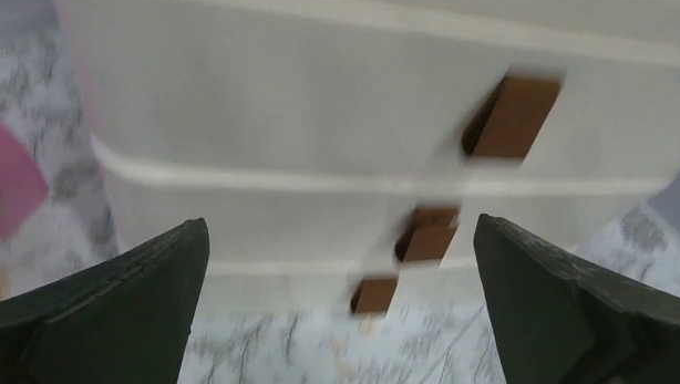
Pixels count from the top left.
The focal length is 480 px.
Query: Can you tell how far the spot at (487, 17) is from the camera, in cm? Tell me briefly.
Result: Roughly 12.1 centimeters from the viewpoint.
Query: The spot at (670, 95) — depth, in cm? Tell me briefly.
Result: 15.8 centimeters or so.
Query: How far is the spot at (170, 364) from where the picture was taken, in cm? Tell me briefly.
Result: It's about 12.1 centimeters away.
Query: What's the depth to the spot at (486, 42), in cm? Tell me briefly.
Result: I'd say 12.7 centimeters.
Query: Farther one, the spot at (485, 312) or the spot at (411, 271)? Tell me briefly.
Result: The spot at (485, 312) is more distant.
Query: What's the spatial distance between the spot at (411, 271) and the spot at (486, 42), in cm? Tell me briefly.
Result: Estimated: 16.9 centimeters.
Query: Between the spot at (401, 286) and the spot at (485, 312), what's the distance, in cm? Tell me briefly.
Result: 8.7 centimeters or so.
